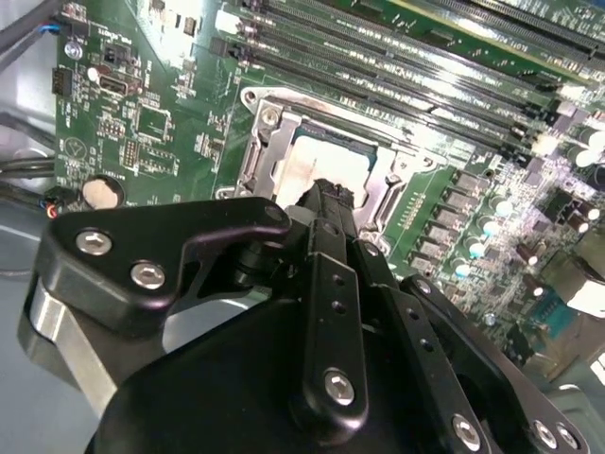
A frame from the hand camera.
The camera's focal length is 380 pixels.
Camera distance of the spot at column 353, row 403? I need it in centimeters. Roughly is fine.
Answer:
6 cm
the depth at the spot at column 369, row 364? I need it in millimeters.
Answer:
81 mm
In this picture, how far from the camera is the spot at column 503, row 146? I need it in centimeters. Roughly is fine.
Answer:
18 cm
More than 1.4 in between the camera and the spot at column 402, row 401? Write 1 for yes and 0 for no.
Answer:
1
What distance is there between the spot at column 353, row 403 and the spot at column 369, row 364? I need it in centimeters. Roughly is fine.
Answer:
2 cm
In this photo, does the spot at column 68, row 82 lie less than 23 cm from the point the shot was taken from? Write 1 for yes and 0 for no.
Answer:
1
